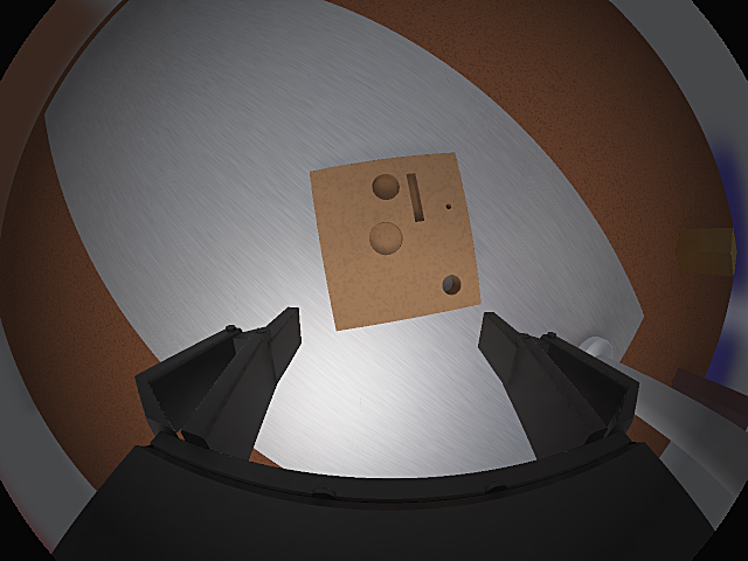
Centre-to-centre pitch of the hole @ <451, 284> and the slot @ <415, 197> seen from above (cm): 8.9
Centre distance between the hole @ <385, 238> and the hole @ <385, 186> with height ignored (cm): 4.8
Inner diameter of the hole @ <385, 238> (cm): 3.0
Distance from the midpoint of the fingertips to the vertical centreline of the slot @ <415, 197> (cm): 10.0
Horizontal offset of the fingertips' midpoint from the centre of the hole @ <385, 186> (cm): 10.4
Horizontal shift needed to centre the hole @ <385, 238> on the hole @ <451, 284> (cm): 7.6
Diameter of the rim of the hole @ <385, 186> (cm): 2.5
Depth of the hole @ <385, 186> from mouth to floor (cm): 1.6
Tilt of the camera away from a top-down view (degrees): 5
